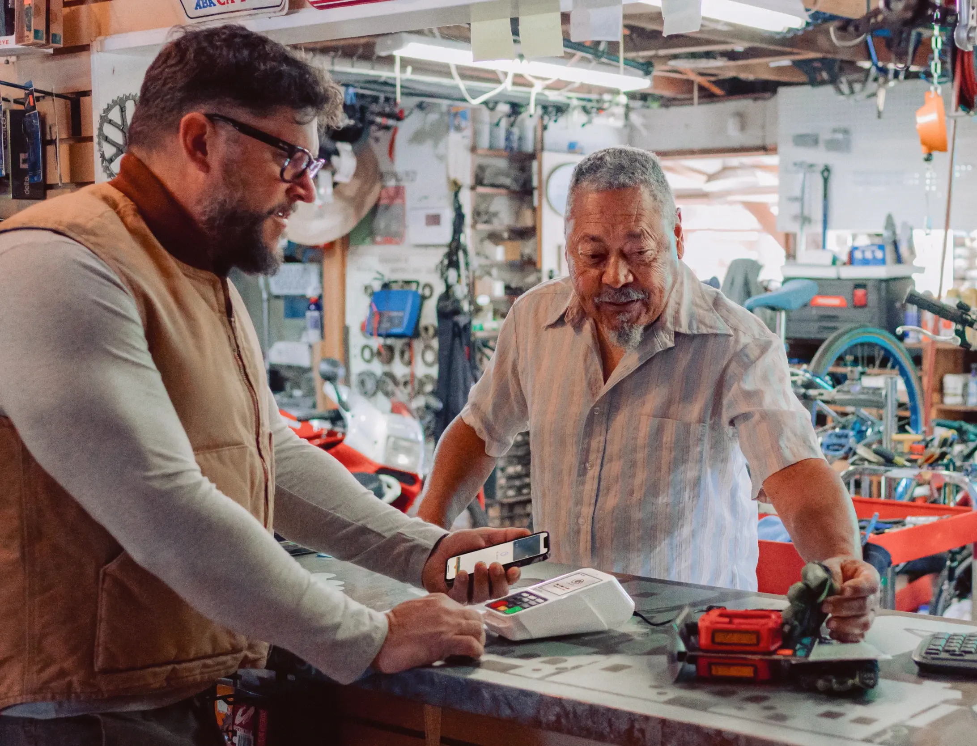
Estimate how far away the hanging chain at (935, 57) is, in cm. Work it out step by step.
Edges: (936, 22), (934, 91)
Real size ≈ 22.4 cm
Size in pixels = √((936 − 934)² + (91 − 22)²) = 69 px
Focal length ≈ 1100 px
Distance from the camera = focal length × real size / size in pixels = 1100 × 22.4 / 69 = 357.1 cm
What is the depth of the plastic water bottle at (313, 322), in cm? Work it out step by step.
Edges: (313, 296), (313, 342)
Real size ≈ 35.7 cm
Size in pixels = 342 − 296 = 46 px
Distance from the camera = focal length × real size / size in pixels = 1100 × 35.7 / 46 = 853.7 cm
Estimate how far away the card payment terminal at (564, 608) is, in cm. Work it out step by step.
Edges: (476, 609), (627, 592)
Real size ≈ 23.9 cm
Size in pixels = √((627 − 476)² + (609 − 592)²) = 152 px
Distance from the camera = focal length × real size / size in pixels = 1100 × 23.9 / 152 = 173.0 cm
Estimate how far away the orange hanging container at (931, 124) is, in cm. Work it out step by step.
Edges: (926, 91), (930, 159)
Real size ≈ 26.5 cm
Size in pixels = √((930 − 926)² + (159 − 91)²) = 68 px
Distance from the camera = focal length × real size / size in pixels = 1100 × 26.5 / 68 = 428.7 cm
